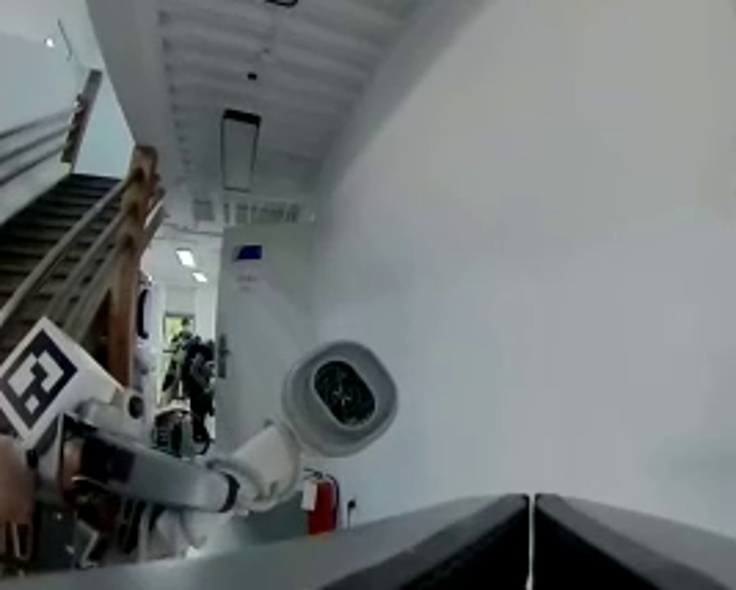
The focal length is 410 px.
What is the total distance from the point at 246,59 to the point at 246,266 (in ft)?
7.023

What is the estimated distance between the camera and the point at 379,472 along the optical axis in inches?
64.32

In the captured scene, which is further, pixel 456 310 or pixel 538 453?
pixel 456 310

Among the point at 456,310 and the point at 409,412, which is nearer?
the point at 456,310

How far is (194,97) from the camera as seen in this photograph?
310.0cm

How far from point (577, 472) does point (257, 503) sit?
51.7cm

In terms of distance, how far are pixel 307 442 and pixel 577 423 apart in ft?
1.655

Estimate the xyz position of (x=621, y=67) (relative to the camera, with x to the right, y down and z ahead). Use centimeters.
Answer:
(37.9, -38.1, 53.5)

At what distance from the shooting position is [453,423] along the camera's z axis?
1021 millimetres

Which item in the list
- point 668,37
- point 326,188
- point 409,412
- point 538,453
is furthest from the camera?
point 326,188

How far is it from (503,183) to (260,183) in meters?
3.885

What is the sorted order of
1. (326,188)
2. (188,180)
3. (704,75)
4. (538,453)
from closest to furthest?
(704,75), (538,453), (326,188), (188,180)

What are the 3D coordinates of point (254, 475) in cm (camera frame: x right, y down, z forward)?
(-8.0, 11.7, 28.1)

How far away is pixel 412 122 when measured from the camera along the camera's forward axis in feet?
5.119

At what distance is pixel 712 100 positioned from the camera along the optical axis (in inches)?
14.71

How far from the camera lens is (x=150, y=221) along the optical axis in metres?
5.199

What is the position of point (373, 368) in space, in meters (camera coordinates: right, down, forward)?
(0.002, 0.044, 0.261)

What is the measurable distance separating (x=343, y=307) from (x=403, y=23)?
1522 millimetres

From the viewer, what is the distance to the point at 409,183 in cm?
148.8

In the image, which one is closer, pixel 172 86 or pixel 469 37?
pixel 469 37

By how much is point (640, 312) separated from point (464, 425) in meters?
0.587

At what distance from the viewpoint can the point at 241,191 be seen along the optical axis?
14.057ft

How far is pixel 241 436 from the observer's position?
403.7 cm
